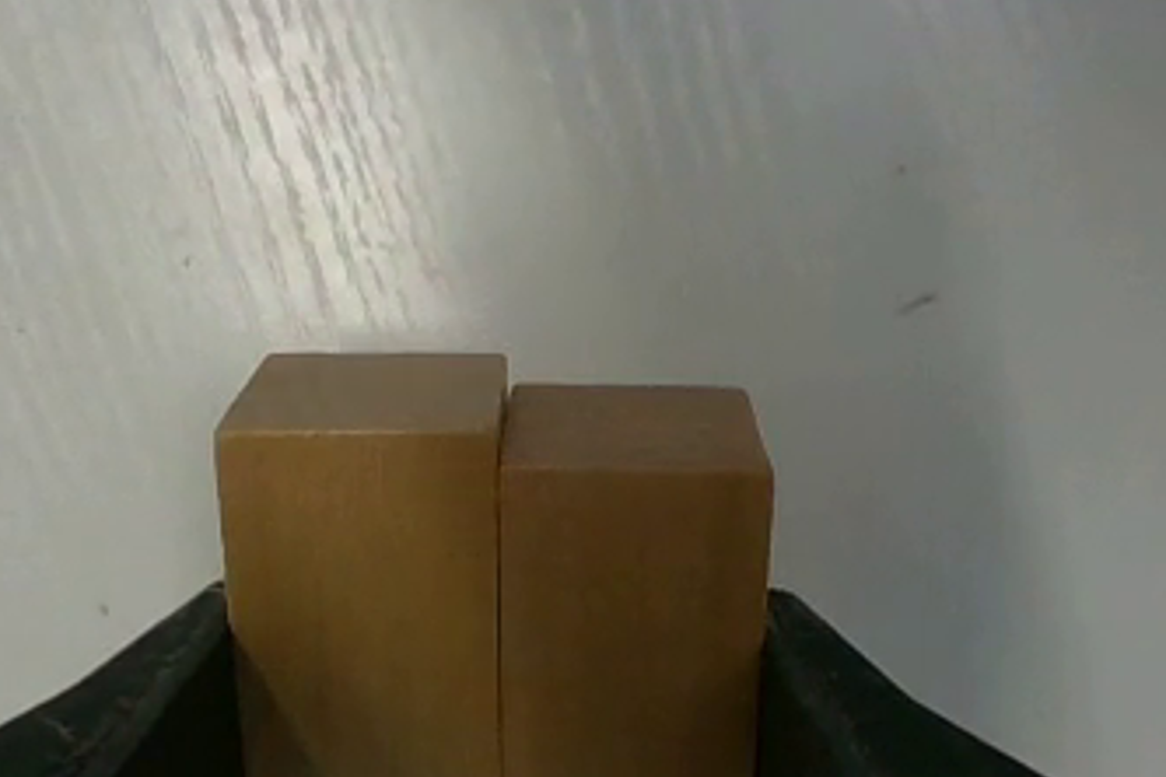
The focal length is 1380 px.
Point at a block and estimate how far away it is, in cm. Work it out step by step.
Location: (639, 488)
Endpoints: (502, 656), (758, 656)
Apparent size = 758 - 502 = 256 px
Physical size ≈ 2.4 cm
Distance from the camera = focal length * physical size / apparent size = 1380 * 2.4 / 256 = 12.9 cm
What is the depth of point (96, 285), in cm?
17.3
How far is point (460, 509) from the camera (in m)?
0.123
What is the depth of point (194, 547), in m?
0.179
